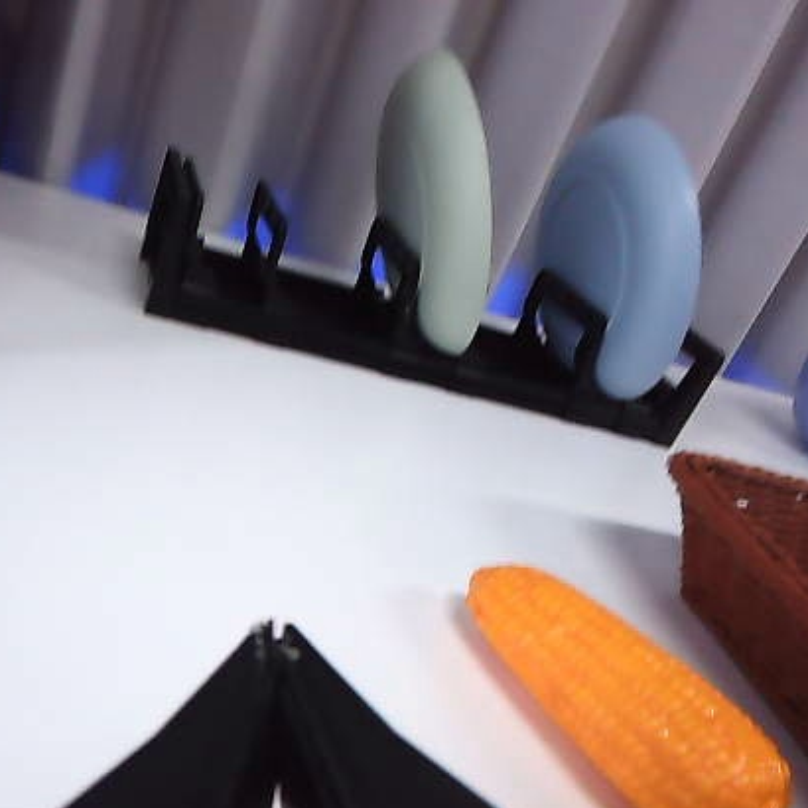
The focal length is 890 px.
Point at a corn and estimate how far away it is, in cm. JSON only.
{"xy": [625, 690], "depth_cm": 30.0}
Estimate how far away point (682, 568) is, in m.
0.45
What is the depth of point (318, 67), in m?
0.73
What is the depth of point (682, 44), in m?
0.78
